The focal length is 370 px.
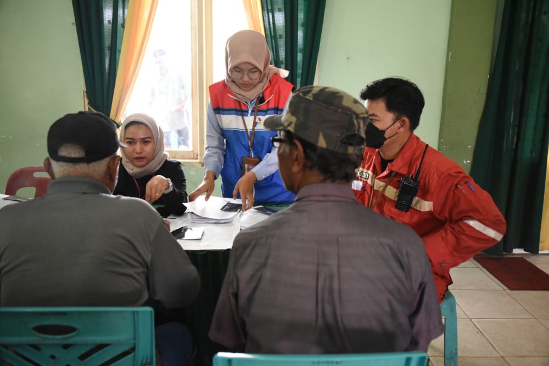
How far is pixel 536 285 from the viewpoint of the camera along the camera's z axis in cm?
305

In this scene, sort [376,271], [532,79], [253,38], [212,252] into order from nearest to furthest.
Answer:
[376,271] → [212,252] → [253,38] → [532,79]

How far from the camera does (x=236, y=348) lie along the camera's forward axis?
39.6 inches

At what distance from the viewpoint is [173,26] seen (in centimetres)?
368

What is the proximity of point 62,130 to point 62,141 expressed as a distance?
30mm

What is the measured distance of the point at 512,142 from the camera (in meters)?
3.43

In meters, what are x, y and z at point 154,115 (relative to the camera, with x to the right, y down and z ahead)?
(-1.23, -0.69, 3.85)

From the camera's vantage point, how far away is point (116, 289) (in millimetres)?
1002

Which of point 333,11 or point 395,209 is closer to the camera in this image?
point 395,209

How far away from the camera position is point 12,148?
3789 mm

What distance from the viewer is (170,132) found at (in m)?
3.90

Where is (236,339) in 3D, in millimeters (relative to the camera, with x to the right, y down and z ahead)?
(-99, 411, 982)

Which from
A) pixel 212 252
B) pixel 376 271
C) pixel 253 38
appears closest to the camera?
pixel 376 271

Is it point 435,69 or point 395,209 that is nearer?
point 395,209

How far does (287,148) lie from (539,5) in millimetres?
3428

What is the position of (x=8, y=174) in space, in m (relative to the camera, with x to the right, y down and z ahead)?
(-2.70, -0.08, 3.81)

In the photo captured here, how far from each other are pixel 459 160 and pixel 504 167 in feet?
1.23

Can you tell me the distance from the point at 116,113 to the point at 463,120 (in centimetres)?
332

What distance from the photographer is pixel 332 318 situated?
84 cm

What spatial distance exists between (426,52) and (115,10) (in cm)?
290

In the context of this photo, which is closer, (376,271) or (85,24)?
(376,271)

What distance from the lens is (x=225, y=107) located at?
7.54 feet

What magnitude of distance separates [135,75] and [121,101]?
28 centimetres
